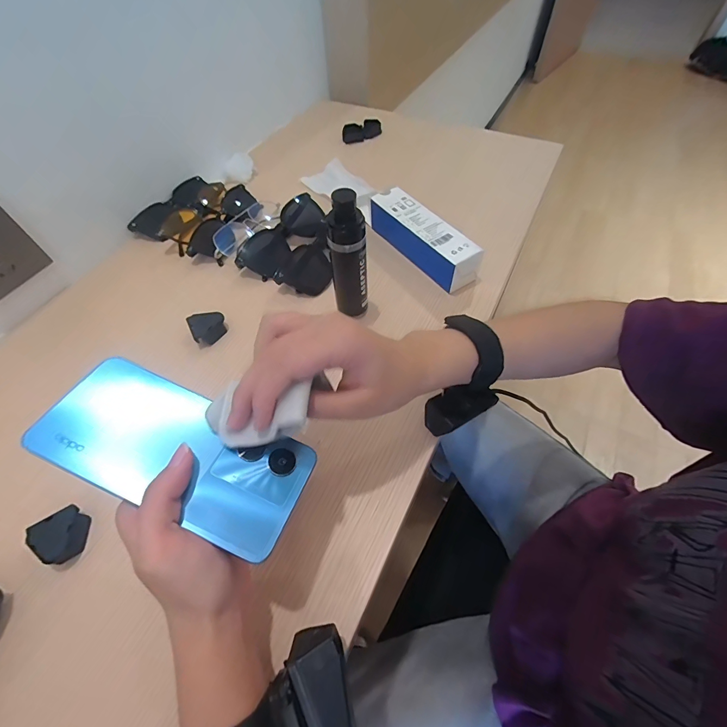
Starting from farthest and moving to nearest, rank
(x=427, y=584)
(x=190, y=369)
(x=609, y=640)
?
(x=427, y=584), (x=190, y=369), (x=609, y=640)

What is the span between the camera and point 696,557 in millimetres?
224

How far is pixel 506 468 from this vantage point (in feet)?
1.885

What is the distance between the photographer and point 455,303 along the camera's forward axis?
1.405 feet

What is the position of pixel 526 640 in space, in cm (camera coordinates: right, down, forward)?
(17.2, 29.3, 37.9)

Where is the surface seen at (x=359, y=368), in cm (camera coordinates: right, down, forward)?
(-0.3, 0.3, 22.8)

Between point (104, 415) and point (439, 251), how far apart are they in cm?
34.7

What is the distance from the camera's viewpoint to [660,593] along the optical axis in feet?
0.778

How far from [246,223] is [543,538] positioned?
572mm

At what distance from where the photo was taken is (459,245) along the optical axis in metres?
0.408

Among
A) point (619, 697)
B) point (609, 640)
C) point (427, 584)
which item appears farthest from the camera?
point (427, 584)

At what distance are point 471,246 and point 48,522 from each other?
1.540 ft

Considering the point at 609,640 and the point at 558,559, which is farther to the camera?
the point at 558,559

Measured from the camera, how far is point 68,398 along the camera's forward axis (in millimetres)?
230

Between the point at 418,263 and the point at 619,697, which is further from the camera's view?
the point at 418,263

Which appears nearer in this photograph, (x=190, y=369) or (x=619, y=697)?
(x=619, y=697)

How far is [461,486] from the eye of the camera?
64.4cm

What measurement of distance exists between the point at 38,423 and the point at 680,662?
39.7cm

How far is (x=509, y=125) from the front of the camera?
7.554ft

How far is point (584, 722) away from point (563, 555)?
0.186 m

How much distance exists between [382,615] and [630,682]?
76.6cm

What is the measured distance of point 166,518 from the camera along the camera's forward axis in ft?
0.624

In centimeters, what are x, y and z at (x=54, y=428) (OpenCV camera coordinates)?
(-18.7, 3.9, 21.7)
